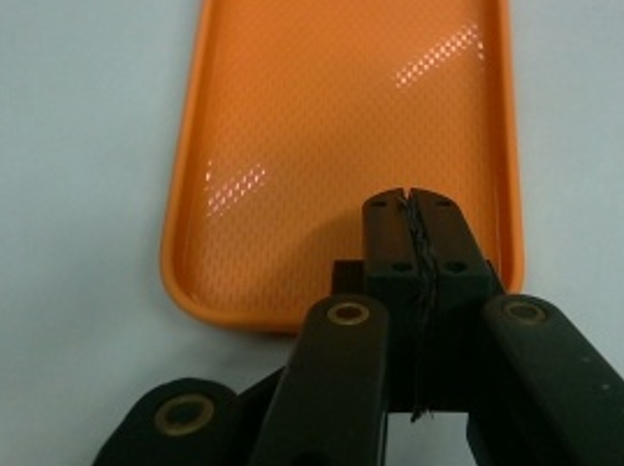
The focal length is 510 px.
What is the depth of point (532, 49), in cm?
13.4
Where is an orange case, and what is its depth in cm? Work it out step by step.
Pixel: (351, 100)
Endpoints: (182, 135), (513, 135)
Apparent size = 513 - 182 = 331 px
Actual size ≈ 7.8 cm
Depth = focal length · actual size / apparent size = 510 · 7.8 / 331 = 12.0 cm
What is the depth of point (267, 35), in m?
0.130
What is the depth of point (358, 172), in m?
0.120
